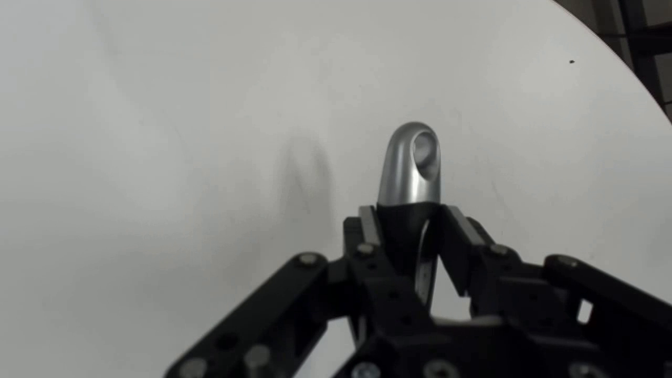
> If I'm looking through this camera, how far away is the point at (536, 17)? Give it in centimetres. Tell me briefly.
The distance between the lens and the point at (536, 17) is 26 centimetres.
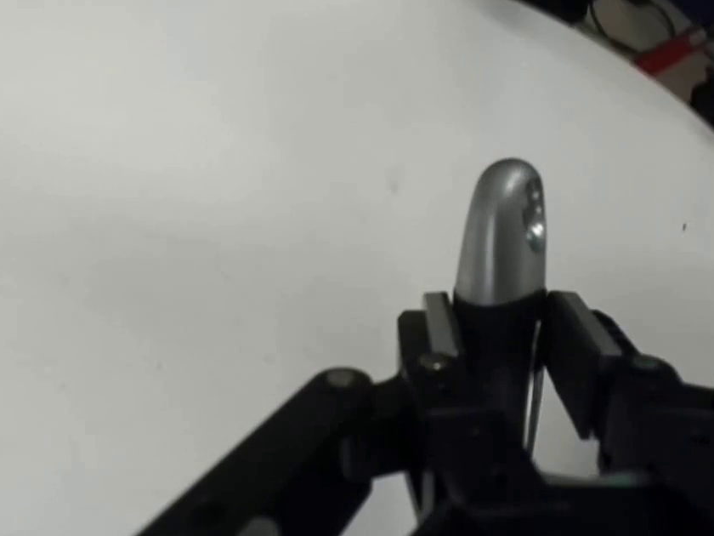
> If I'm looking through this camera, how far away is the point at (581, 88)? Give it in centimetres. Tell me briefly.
The distance between the lens and the point at (581, 88) is 36 centimetres.
